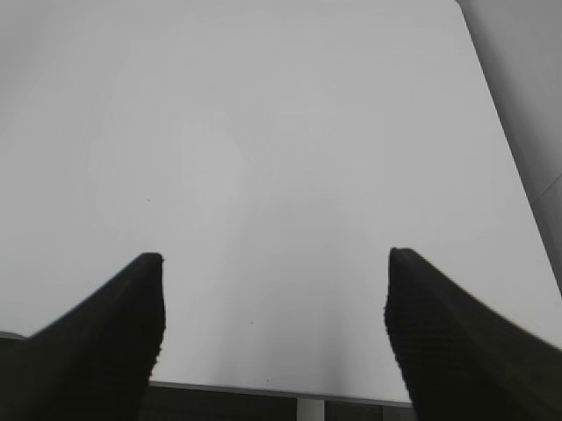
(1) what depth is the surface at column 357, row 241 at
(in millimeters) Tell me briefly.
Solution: 385 mm from the camera.
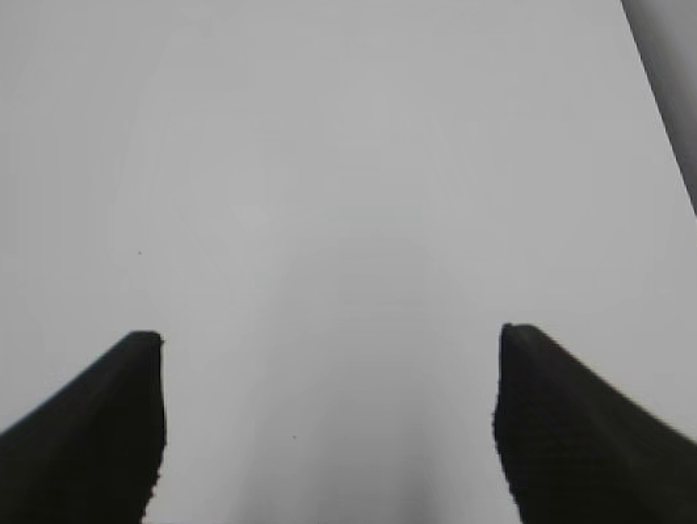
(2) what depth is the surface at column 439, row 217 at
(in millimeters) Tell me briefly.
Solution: 428 mm from the camera.
